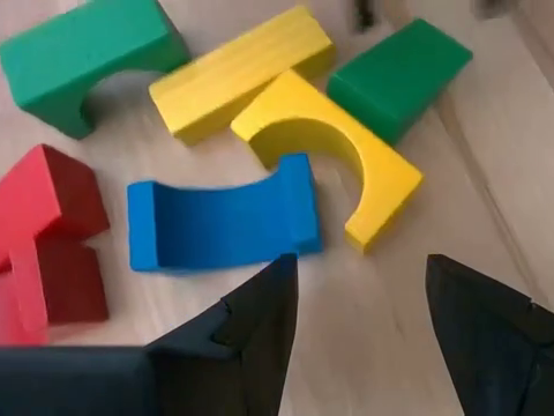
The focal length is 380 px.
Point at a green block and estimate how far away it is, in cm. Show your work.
Position in the image: (112, 36)
Edges: (17, 102), (172, 24)
Size in pixels = sqrt((172 - 17)^2 + (102 - 24)^2) = 174 px
Physical size ≈ 6.2 cm
Depth = focal length * physical size / size in pixels = 380 * 6.2 / 174 = 13.5 cm
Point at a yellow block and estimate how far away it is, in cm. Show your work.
Position in the image: (204, 93)
Edges: (163, 119), (324, 31)
Size in pixels = sqrt((324 - 163)^2 + (119 - 31)^2) = 183 px
Physical size ≈ 7.1 cm
Depth = focal length * physical size / size in pixels = 380 * 7.1 / 183 = 14.7 cm
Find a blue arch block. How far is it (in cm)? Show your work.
Position in the image: (200, 229)
Edges: (130, 234), (315, 201)
Size in pixels = sqrt((315 - 130)^2 + (234 - 201)^2) = 188 px
Physical size ≈ 5.9 cm
Depth = focal length * physical size / size in pixels = 380 * 5.9 / 188 = 11.9 cm
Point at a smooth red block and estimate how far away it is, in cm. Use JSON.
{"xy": [43, 202], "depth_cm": 12.7}
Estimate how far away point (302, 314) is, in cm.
13.6
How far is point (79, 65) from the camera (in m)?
0.133
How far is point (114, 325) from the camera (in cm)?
13.9
